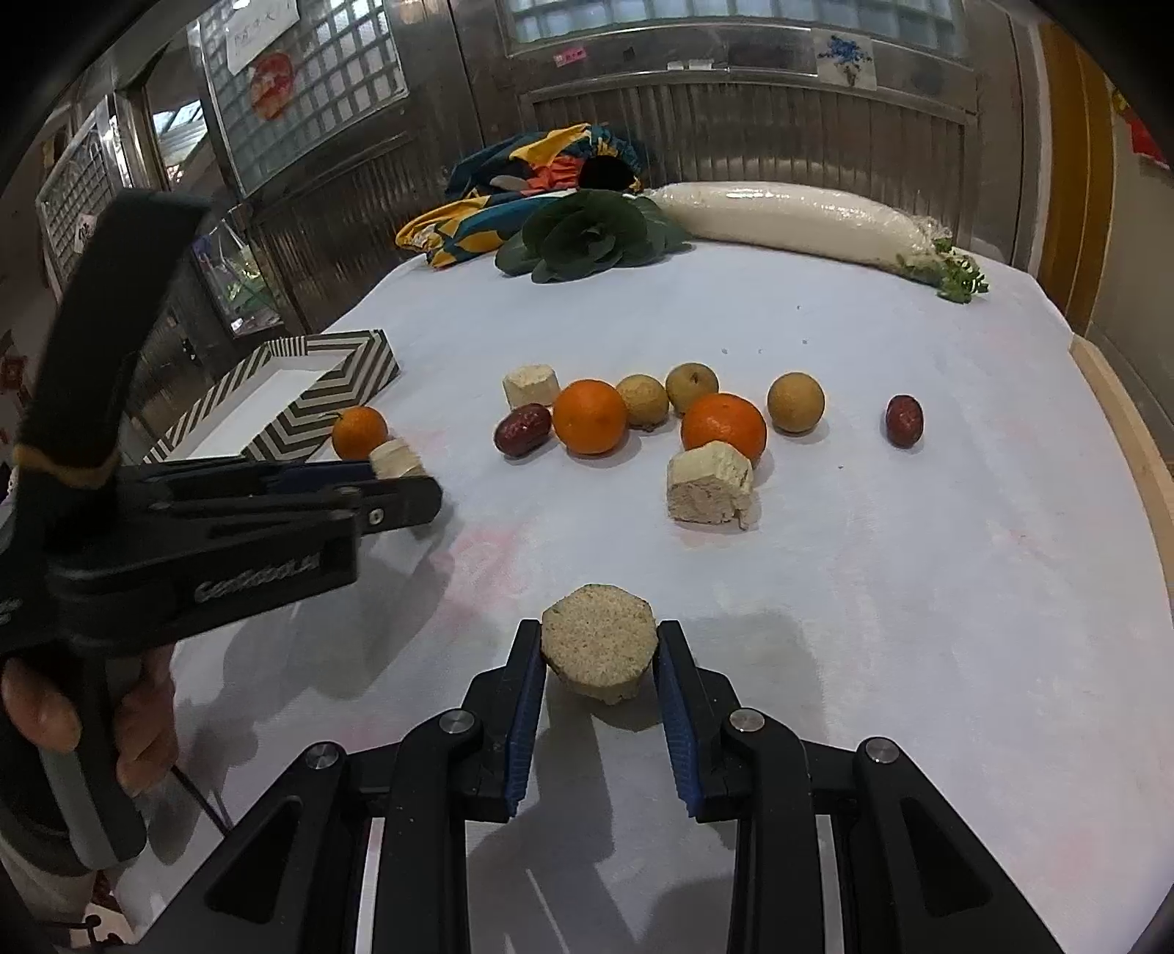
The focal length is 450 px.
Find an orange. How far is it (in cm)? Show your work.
Location: (588, 409)
Edge pixels: (589, 379), (589, 454)
Size in pixels = 454 - 379 = 75 px
Actual size ≈ 3.2 cm
Distance from the camera = focal length * actual size / size in pixels = 450 * 3.2 / 75 = 19.2 cm
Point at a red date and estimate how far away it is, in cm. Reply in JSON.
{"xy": [902, 419], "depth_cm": 16.3}
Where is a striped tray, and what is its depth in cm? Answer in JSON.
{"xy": [368, 365], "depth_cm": 26.7}
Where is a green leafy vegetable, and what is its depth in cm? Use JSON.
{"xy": [593, 230], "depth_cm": 34.9}
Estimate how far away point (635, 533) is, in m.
0.17
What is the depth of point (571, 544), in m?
0.17
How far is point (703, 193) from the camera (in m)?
0.34
